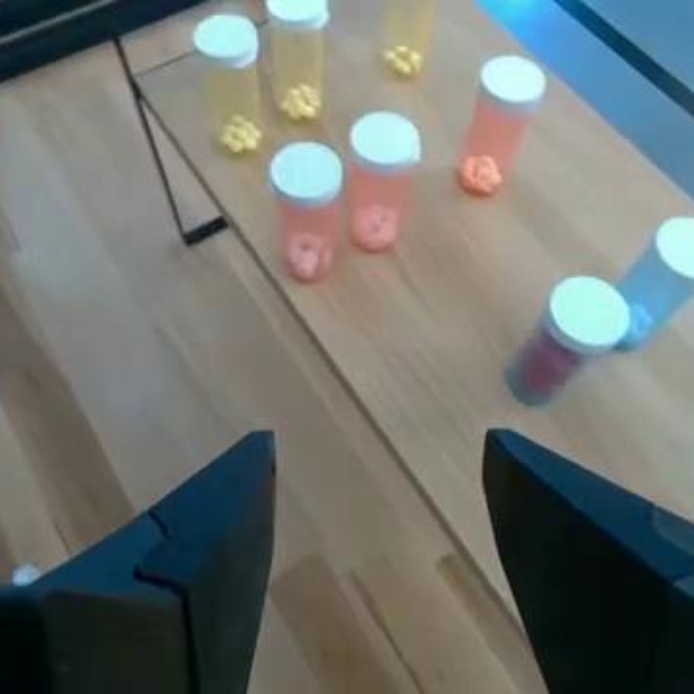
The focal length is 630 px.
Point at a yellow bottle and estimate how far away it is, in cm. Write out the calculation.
Location: (226, 35)
Endpoints: (207, 85), (257, 83)
Span in pixels = sqrt((257 - 207)^2 + (85 - 83)^2) = 50 px
Physical span ≈ 2.2 cm
Depth = focal length * physical span / span in pixels = 630 * 2.2 / 50 = 27.7 cm
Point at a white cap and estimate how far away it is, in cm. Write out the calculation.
Location: (307, 170)
Endpoints: (270, 174), (342, 174)
Span in pixels = 342 - 270 = 72 px
Physical span ≈ 2.6 cm
Depth = focal length * physical span / span in pixels = 630 * 2.6 / 72 = 22.8 cm
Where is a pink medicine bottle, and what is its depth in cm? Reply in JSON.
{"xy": [384, 135], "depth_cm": 23.9}
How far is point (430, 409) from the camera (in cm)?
25.5
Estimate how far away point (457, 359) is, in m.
0.265
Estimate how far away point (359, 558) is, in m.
0.370
